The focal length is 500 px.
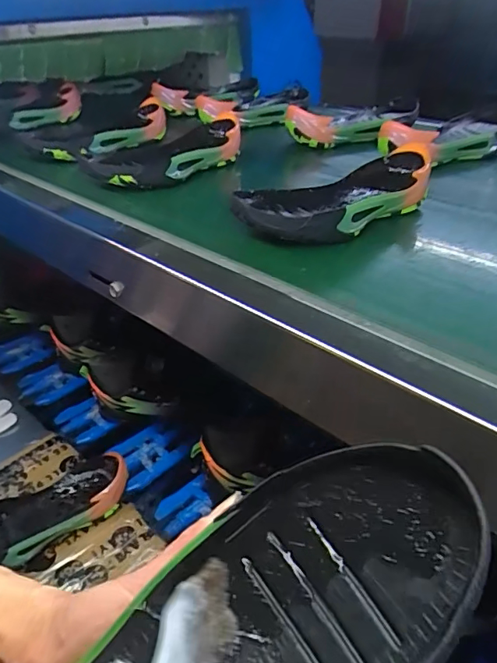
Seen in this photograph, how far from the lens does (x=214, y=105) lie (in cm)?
83.7

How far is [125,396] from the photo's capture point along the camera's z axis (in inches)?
31.94

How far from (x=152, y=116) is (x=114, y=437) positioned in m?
0.537

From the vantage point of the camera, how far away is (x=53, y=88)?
3.139ft

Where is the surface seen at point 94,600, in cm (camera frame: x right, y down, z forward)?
(-7.5, 13.0, 24.2)

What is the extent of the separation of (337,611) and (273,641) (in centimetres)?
3.0

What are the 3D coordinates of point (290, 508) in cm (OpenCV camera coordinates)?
(1.9, 8.2, 23.2)

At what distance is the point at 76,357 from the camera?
36.27 inches

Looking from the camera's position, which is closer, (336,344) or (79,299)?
(336,344)

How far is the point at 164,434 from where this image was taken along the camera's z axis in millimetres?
829

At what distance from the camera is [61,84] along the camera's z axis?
3.085ft

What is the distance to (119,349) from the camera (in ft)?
2.970

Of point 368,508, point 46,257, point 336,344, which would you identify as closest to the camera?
point 368,508

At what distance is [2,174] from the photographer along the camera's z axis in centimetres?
70.1

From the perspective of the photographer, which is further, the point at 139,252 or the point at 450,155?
the point at 450,155

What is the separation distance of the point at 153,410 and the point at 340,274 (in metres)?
0.478

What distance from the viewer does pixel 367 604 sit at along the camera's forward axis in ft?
0.650

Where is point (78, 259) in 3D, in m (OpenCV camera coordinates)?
(-0.194, -0.082, 0.567)

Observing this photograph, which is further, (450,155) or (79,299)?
(79,299)

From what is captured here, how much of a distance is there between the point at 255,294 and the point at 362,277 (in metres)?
0.105

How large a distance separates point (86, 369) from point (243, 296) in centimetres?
51.6

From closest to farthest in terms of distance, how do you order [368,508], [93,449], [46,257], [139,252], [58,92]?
1. [368,508]
2. [139,252]
3. [46,257]
4. [93,449]
5. [58,92]
